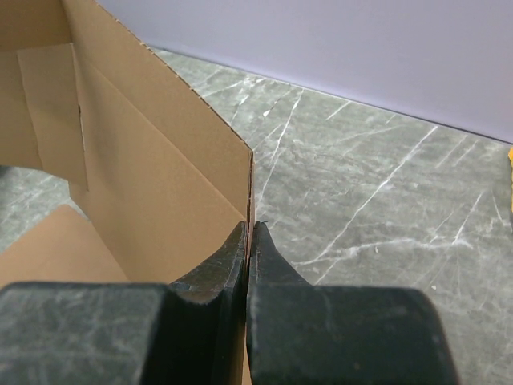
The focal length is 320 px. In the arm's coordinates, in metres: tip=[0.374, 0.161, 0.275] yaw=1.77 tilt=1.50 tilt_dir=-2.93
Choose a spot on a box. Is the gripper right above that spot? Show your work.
Box: at (97, 114)
Where the gripper would land: (284, 341)
Gap right in the picture ≈ -0.159 m
Gap up in the picture ≈ 0.159 m
Picture right, in the arm's axes = (cos(yaw), sin(yaw)) = (cos(1.77), sin(1.77)) = (-0.198, 0.980)
Picture up, in the arm's axes = (-sin(yaw), cos(yaw)) = (-0.980, -0.198)
Move = gap right · picture right + gap up · picture up = -0.159 · (-0.198, 0.980) + 0.159 · (-0.980, -0.198) = (-0.124, -0.187) m
Goal = tip + move = (0.374, 0.161) + (-0.124, -0.187) = (0.250, -0.026) m
Distance to move = √((-0.124)² + (-0.187)²) = 0.224 m
Lined up (within 0.02 m)? 0.224 ≥ 0.02, so no
